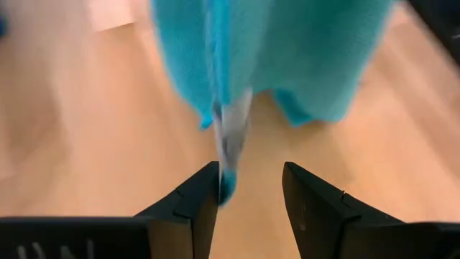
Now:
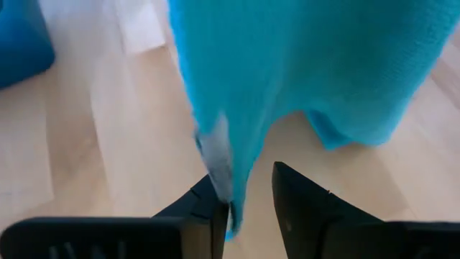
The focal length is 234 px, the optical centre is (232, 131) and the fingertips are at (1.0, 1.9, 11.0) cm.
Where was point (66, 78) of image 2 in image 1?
[21, 55]
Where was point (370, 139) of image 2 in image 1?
[329, 115]
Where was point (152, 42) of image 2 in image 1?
[119, 18]
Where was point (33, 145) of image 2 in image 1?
out of view
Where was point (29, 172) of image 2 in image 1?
out of view
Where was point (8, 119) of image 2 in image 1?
out of view
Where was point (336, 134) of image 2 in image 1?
[300, 112]
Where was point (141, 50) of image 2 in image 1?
[107, 27]
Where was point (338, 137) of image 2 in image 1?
[301, 115]
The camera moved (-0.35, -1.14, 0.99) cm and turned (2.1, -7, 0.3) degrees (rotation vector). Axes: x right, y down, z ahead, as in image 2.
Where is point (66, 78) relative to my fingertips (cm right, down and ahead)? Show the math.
Match in image 1: (21, 55)
Lens distortion: small
With the camera's turn undone = (21, 55) rotated by (-2.1, 7, -0.3) degrees = (69, 72)
Disparity in y = 72 - 78 = -6 px, too small to triangulate
Estimated depth: about 24.7 cm
Right of the camera: about -17.8 cm
Down from the camera: about -5.7 cm
From the fingertips = (right, down, depth) - fingertips = (-17.8, -5.7, 24.7) - (1.0, 1.9, 11.0) = (-18.8, -7.6, 13.7) cm
Would closing now pinch that exact spot? no
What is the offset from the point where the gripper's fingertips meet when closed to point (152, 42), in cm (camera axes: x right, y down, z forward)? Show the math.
Match in image 1: (119, 18)
Lens distortion: small
With the camera's turn undone = (119, 18) rotated by (-2.1, 7, -0.3) degrees = (153, 34)
Disparity in y = 34 - 42 = -8 px, too small to triangulate
Estimated depth: about 25.9 cm
Right of the camera: about -8.9 cm
Down from the camera: about -10.0 cm
From the fingertips = (right, down, depth) - fingertips = (-8.9, -10.0, 25.9) - (1.0, 1.9, 11.0) = (-9.9, -11.9, 14.9) cm
Would closing now pinch that exact spot? no
